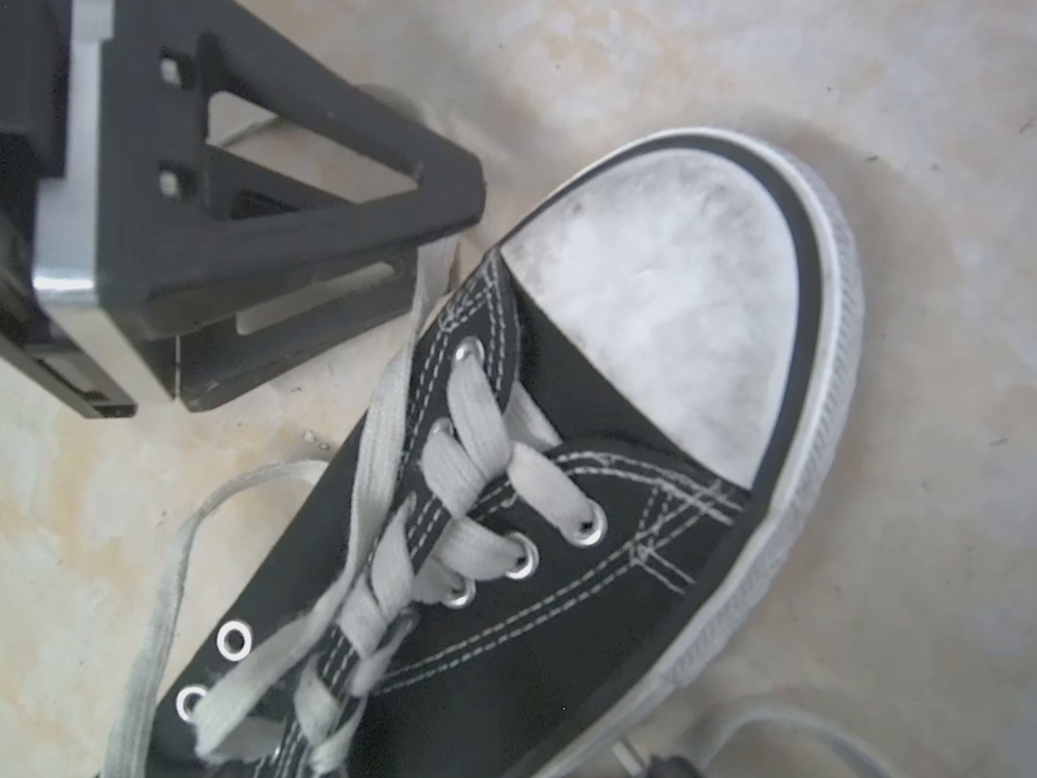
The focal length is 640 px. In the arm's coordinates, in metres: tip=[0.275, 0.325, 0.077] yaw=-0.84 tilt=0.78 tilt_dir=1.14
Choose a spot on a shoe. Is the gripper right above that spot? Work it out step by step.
Shoe: at (536, 543)
Going straight down, the gripper lands at: (525, 718)
Error right in the picture ≈ 0.004 m
Error up in the picture ≈ 0.031 m
Picture right, in the arm's axes = (cos(yaw), sin(yaw)) = (cos(-0.84), sin(-0.84)) = (0.667, -0.745)
Picture up, in the arm's axes = (-sin(yaw), cos(yaw)) = (0.745, 0.667)
Move = error right * picture right + error up * picture up = 0.004 * (0.667, -0.745) + 0.031 * (0.745, 0.667) = (0.026, 0.018) m
Target = tip + move = (0.275, 0.325) + (0.026, 0.018) = (0.301, 0.343) m
Distance to move = sqrt(0.026^2 + 0.018^2) = 0.032 m
Lined up (within 0.02 m)? 0.032 >= 0.02, so no
